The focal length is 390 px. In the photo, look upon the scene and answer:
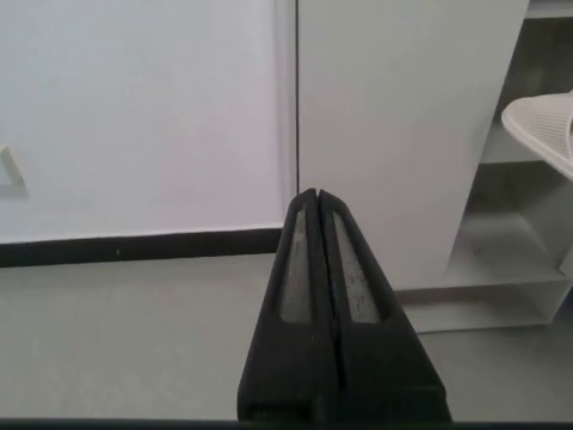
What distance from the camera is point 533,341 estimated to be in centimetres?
81.3

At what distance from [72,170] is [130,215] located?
0.152 metres

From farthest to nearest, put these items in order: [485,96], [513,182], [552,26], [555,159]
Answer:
[513,182]
[552,26]
[485,96]
[555,159]

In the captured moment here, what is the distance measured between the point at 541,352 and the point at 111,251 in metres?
0.969

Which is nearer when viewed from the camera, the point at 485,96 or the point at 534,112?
the point at 534,112

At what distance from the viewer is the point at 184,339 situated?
0.783 m

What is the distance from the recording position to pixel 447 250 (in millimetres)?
667

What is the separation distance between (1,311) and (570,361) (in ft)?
3.964

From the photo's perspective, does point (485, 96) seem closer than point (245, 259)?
Yes

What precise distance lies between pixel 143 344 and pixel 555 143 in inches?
29.88

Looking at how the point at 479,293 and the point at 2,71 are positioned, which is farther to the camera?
the point at 479,293

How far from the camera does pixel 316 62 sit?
0.460 meters

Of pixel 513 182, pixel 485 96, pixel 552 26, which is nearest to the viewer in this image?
pixel 485 96

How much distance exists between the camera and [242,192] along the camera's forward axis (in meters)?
0.866

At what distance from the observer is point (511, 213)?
0.881 m

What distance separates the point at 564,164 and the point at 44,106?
831 millimetres

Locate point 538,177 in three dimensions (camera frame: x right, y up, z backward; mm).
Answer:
(513, 77, -784)

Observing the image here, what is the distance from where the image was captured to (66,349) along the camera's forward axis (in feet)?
2.516

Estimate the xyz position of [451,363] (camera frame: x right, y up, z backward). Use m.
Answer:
(0.332, -0.299, -0.771)

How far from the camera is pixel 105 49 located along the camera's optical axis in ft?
2.277

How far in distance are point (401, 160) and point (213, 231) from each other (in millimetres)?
500

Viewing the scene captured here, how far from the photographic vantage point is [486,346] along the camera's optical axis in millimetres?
801

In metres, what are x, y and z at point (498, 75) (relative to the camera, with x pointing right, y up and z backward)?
(0.268, 0.177, -0.490)
